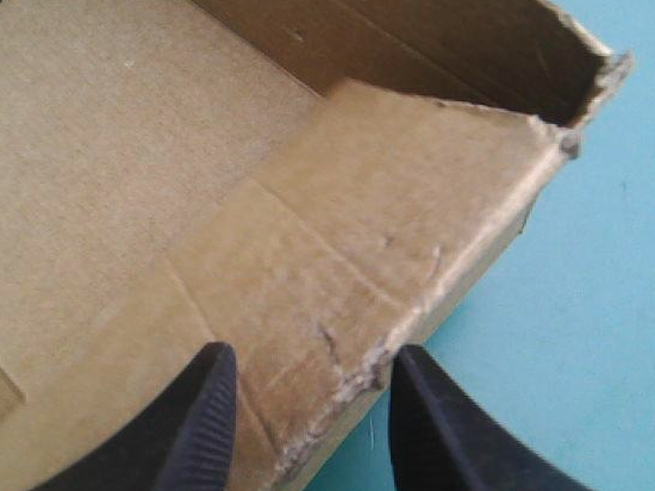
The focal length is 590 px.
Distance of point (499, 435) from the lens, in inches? Close to 3.4 in.
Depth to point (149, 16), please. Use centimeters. About 29.5 cm from the camera.
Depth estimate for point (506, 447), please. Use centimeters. Roughly 8.4 cm.
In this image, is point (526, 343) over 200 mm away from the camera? yes
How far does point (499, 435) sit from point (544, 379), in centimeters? About 17.2 cm, straight-line.
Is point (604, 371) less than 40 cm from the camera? yes
